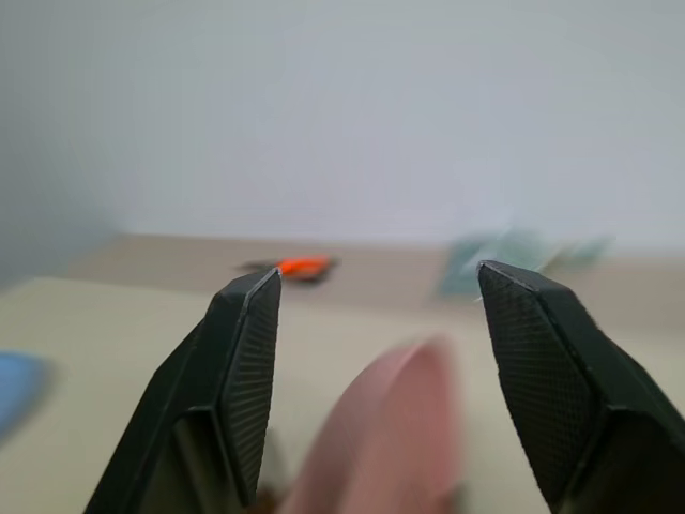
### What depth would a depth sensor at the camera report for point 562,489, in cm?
about 6.6 centimeters

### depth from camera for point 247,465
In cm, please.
about 6.9 centimeters

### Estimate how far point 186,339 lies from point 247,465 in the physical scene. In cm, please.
about 2.3 centimeters

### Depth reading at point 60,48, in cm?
about 77.6 centimeters

